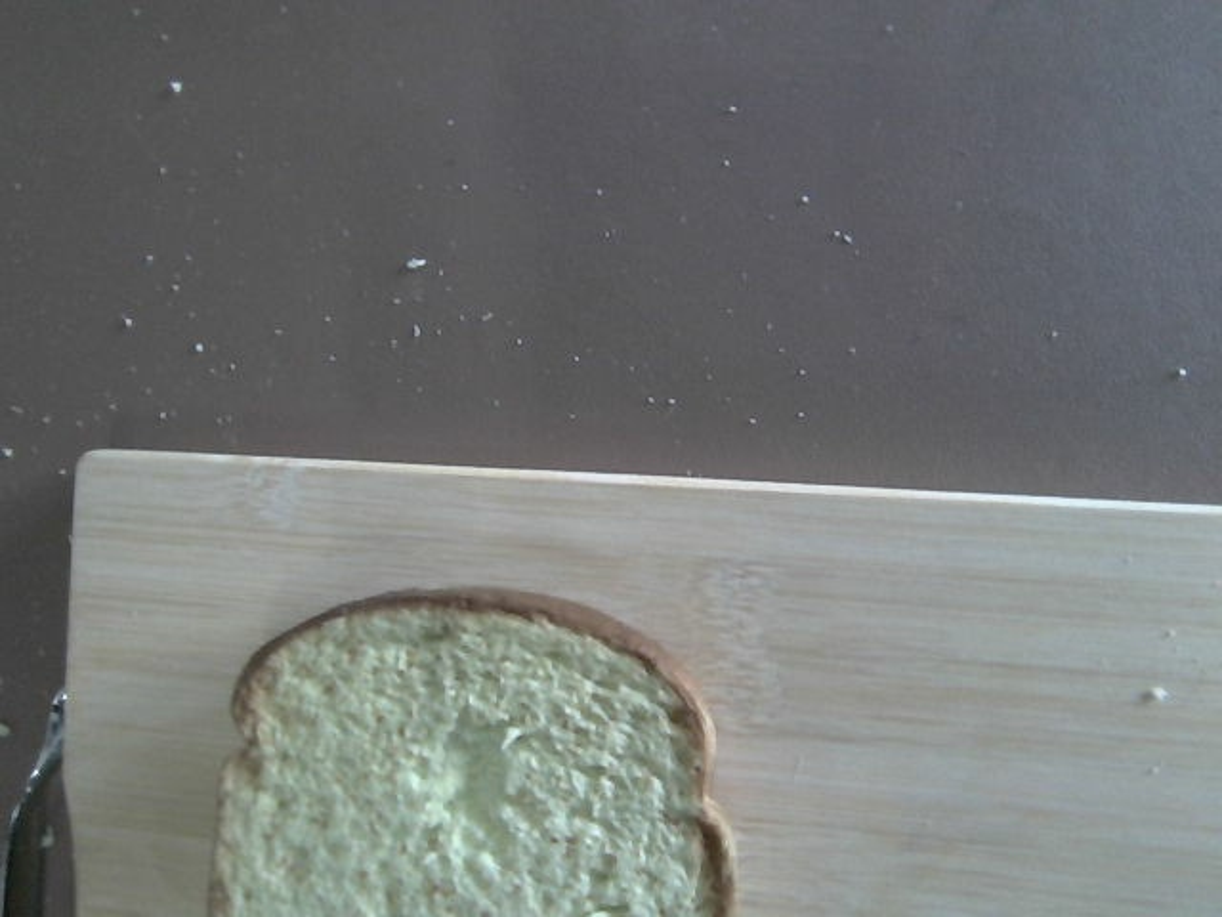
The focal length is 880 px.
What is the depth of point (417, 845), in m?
0.190
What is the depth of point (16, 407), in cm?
23.8
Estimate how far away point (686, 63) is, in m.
0.215
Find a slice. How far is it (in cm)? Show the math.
Pixel: (459, 763)
Endpoints: (237, 756), (705, 756)
Apparent size = 705 - 237 = 468 px
Physical size ≈ 10.2 cm
Distance from the camera = focal length × physical size / apparent size = 880 × 10.2 / 468 = 19.2 cm
